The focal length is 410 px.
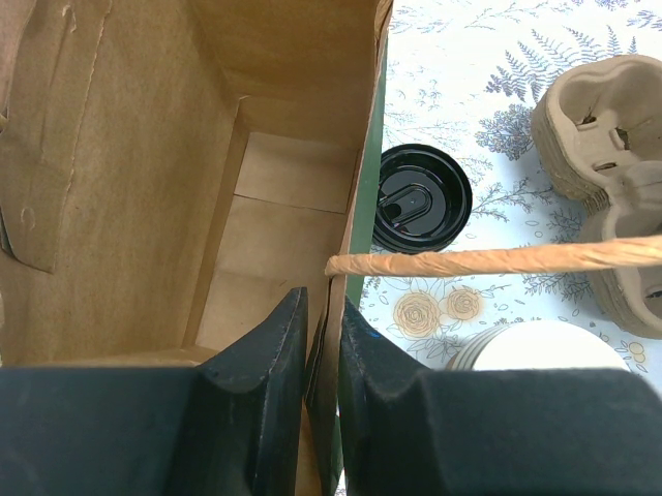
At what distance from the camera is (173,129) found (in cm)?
22.7

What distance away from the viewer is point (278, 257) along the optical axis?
1.050 ft

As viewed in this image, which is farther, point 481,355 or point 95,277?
point 481,355

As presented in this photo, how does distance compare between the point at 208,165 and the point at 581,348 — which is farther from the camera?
the point at 208,165

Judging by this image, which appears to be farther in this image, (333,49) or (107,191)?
(333,49)

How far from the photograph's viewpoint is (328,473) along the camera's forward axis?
0.108 m

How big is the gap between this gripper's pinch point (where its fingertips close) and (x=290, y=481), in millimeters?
69

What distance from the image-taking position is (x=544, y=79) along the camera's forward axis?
1.291ft

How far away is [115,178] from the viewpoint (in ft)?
0.616

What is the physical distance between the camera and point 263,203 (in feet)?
1.074

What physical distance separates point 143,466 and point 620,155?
0.403m

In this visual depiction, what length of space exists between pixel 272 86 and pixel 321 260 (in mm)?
132

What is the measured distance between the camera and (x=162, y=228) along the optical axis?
240mm

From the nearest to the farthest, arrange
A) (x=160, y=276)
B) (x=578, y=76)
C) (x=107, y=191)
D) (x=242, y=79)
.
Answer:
(x=107, y=191) → (x=160, y=276) → (x=242, y=79) → (x=578, y=76)

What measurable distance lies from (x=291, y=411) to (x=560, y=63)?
0.449 m

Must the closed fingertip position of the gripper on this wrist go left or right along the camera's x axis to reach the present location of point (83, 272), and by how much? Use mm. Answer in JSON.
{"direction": "left", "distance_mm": 106}

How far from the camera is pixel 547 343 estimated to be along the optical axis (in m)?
0.214

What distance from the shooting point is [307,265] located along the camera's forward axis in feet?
1.045

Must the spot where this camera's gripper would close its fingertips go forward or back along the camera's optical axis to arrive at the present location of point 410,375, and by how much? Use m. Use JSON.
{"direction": "back", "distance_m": 0.077}

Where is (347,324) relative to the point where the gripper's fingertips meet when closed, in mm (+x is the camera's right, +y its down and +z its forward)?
(8, 1, -43)

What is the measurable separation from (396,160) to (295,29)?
14.9cm

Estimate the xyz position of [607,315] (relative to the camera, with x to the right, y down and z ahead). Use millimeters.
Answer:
(238, 54, 336)

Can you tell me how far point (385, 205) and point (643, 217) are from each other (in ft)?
0.606

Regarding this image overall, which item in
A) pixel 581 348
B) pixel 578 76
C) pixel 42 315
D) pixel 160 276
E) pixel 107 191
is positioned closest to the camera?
pixel 42 315

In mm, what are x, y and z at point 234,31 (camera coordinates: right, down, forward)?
(-51, -127, 231)

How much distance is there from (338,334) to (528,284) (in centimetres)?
29.3

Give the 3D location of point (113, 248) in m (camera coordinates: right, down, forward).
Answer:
(-0.102, -0.002, 0.197)
